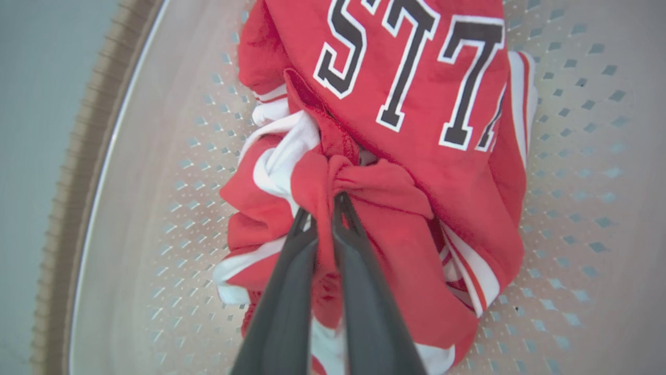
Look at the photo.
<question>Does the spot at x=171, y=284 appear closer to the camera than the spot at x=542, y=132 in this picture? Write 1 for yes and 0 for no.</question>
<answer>0</answer>
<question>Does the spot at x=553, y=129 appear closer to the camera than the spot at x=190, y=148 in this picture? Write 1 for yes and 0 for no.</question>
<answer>1</answer>
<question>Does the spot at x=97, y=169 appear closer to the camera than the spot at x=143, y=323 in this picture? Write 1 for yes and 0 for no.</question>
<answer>1</answer>
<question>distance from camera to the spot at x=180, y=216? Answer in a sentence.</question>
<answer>It's 171 mm away.</answer>
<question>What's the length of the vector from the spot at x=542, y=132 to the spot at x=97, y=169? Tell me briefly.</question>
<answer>roughly 226 mm</answer>
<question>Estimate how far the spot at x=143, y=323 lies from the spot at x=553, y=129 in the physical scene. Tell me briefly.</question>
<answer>Looks like 257 mm.</answer>
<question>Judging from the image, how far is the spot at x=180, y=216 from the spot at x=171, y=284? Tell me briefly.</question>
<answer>Just about 47 mm.</answer>
